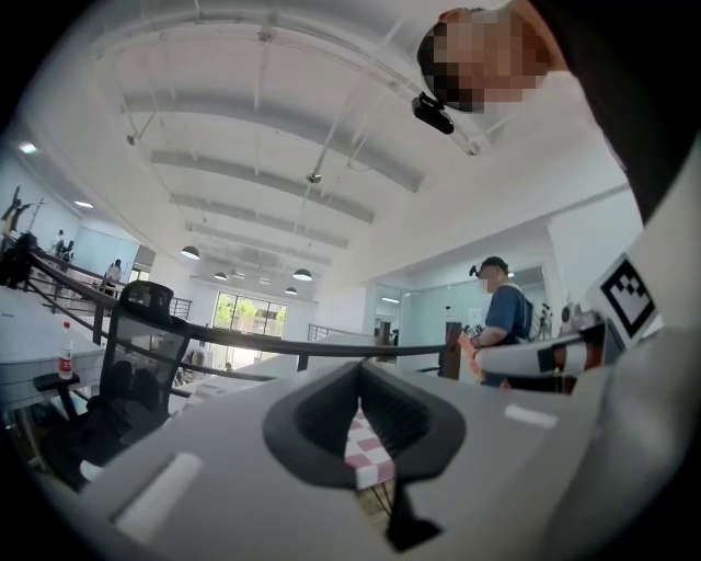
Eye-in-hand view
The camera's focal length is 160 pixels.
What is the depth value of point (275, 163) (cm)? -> 247.9 cm.
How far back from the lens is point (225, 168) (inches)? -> 93.4 in.
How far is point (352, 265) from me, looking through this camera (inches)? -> 175.1 in.
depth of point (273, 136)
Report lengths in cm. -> 193.1 cm.
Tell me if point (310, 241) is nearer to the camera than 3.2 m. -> No.
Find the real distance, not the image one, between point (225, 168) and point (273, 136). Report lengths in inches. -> 52.7 in.
